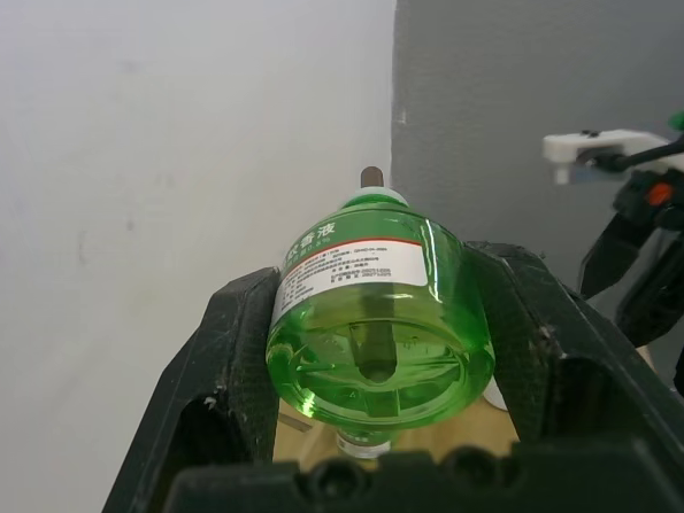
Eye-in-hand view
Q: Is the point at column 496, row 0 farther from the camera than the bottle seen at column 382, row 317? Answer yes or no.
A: Yes
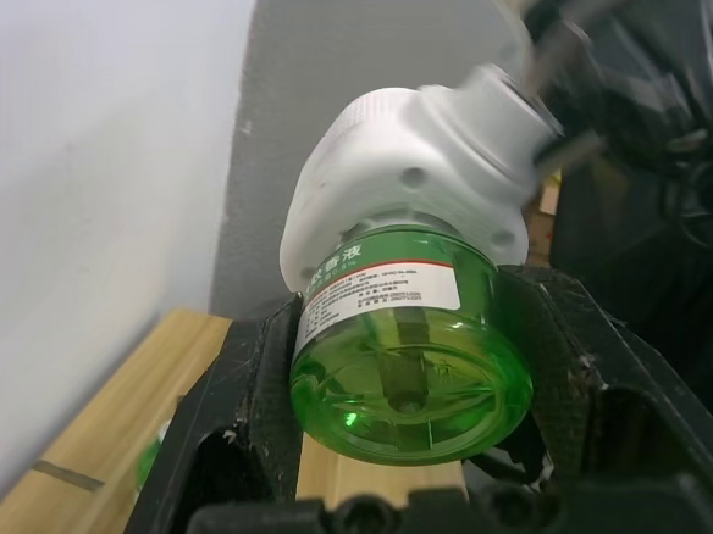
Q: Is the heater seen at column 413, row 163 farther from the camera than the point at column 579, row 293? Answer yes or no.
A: Yes
